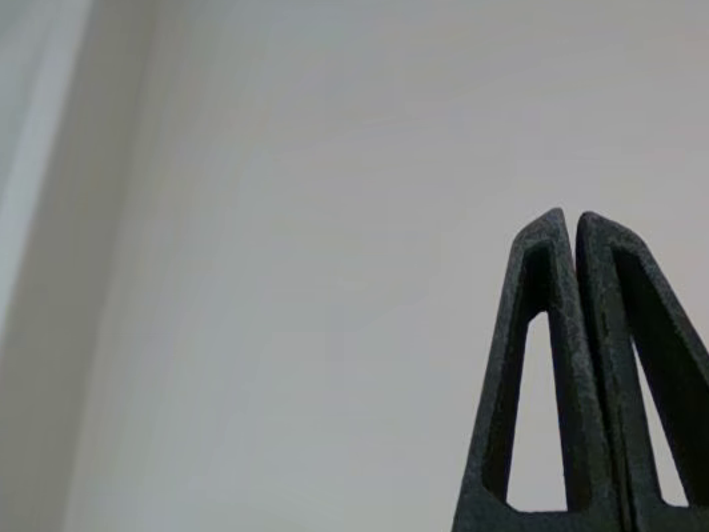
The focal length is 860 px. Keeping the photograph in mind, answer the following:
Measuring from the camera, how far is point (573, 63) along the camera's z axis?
0.42 metres

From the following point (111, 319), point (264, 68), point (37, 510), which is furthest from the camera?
point (264, 68)

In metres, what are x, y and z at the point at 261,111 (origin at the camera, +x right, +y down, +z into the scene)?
(-0.042, -0.075, 0.433)

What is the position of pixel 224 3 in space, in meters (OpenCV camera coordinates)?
(-0.067, -0.142, 0.485)

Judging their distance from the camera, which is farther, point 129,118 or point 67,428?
point 129,118

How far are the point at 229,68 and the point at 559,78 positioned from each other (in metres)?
0.17

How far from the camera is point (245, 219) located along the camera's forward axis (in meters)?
0.40

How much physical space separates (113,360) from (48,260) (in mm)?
48

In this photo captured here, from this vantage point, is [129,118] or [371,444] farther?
[129,118]

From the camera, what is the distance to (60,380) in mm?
343

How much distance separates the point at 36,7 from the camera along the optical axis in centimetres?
48.3

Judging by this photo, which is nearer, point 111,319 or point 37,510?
point 37,510

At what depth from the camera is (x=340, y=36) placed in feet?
1.49

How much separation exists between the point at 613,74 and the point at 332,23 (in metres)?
0.15

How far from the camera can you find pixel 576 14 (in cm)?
43.8

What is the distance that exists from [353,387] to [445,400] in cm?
3.6

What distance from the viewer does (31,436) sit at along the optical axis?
321 millimetres

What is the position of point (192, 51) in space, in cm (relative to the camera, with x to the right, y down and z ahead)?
(-8.0, -11.0, 46.6)

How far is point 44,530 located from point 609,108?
294 mm

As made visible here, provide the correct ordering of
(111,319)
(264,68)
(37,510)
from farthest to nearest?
(264,68) > (111,319) > (37,510)

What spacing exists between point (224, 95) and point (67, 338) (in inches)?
5.97

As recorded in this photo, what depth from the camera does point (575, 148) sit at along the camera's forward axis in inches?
15.30

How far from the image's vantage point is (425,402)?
0.33 metres
